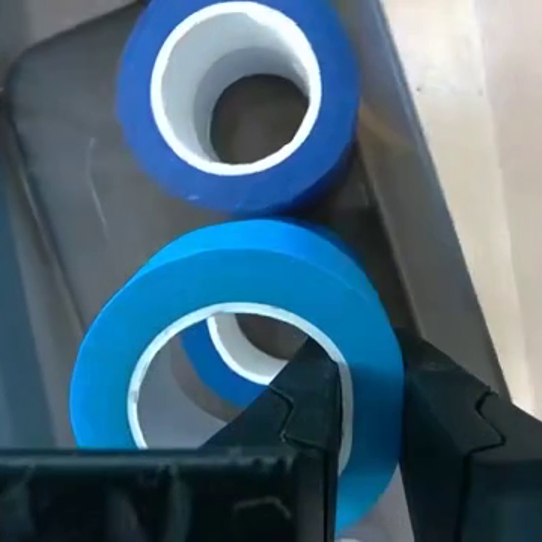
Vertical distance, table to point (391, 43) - 0.0cm
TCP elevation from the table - 6.6cm
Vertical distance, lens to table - 17.4cm
